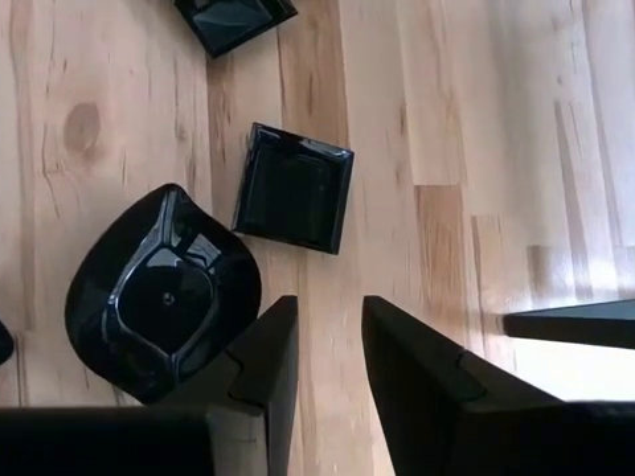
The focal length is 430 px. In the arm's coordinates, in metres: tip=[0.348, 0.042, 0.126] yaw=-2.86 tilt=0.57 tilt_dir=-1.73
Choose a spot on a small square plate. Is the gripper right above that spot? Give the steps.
Small square plate: pixel (296, 176)
Spot straight below the gripper: (249, 309)
Gap right in the image ≈ 0.024 m
Gap up in the image ≈ 0.074 m
Image right, in the arm's axes = (cos(yaw), sin(yaw)) = (cos(-2.86), sin(-2.86)) = (-0.961, -0.278)
Image up, in the arm's axes = (-sin(yaw), cos(yaw)) = (0.278, -0.961)
Move = gap right × image right + gap up × image up = 0.024 × (-0.961, -0.278) + 0.074 × (0.278, -0.961) = (-0.002, -0.078) m
Target = tip + move = (0.348, 0.042) + (-0.002, -0.078) = (0.346, -0.036) m
Length of the move = √((-0.002)² + (-0.078)²) = 0.078 m
Lined up (within 0.02 m)? 0.078 ≥ 0.02, so no
